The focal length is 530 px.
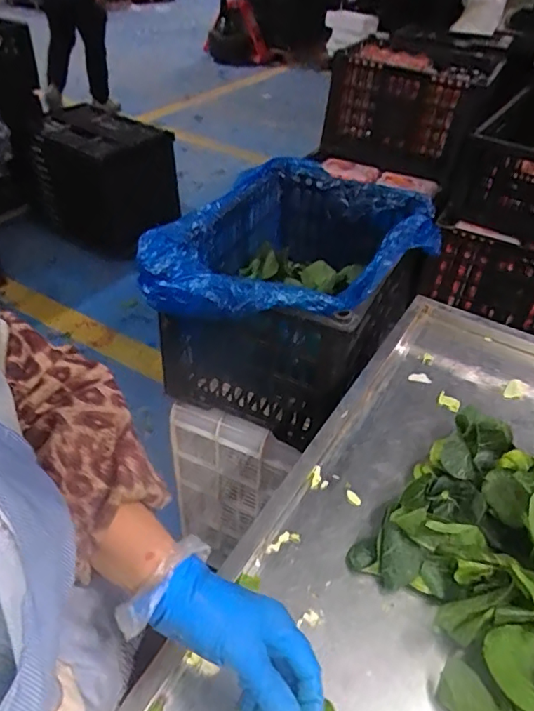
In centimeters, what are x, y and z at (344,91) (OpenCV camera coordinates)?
(21.2, -72.5, 144.7)

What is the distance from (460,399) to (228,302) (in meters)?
0.335

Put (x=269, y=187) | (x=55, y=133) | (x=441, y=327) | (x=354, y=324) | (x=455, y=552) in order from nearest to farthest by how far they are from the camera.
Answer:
(x=455, y=552), (x=354, y=324), (x=441, y=327), (x=269, y=187), (x=55, y=133)

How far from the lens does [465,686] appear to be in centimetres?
41.1

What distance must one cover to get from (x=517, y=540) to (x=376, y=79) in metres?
1.164

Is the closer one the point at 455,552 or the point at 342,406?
the point at 455,552

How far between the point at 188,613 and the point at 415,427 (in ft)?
1.308

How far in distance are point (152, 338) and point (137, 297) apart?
0.174 m

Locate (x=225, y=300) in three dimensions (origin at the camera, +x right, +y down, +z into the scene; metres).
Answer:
(-0.057, -0.076, 0.726)

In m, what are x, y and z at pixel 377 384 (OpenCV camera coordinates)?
(0.145, 0.039, 0.691)

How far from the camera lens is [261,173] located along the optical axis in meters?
1.001

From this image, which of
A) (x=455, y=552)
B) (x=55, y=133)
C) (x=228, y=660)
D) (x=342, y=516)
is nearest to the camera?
(x=228, y=660)

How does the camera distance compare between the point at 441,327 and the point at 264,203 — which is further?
the point at 264,203

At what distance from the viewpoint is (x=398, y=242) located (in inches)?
34.37

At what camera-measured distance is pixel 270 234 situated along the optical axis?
1.048 meters

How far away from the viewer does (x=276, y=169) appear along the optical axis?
1.067m

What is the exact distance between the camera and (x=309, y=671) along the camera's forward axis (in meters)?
0.343

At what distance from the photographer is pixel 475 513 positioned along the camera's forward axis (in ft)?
1.705

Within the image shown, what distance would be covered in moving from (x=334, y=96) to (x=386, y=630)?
1.460 m

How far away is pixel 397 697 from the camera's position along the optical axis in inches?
16.87

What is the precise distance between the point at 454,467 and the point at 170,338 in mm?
513

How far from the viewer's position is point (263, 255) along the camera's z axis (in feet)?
3.348

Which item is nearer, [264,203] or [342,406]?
[342,406]
